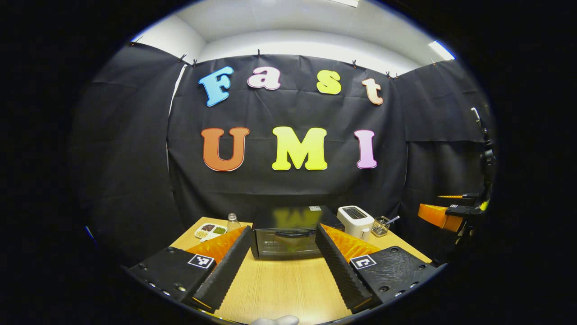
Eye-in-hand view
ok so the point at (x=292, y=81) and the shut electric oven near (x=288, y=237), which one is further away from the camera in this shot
point at (x=292, y=81)
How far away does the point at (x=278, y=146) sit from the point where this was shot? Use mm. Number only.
845
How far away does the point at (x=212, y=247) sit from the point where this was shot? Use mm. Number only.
87
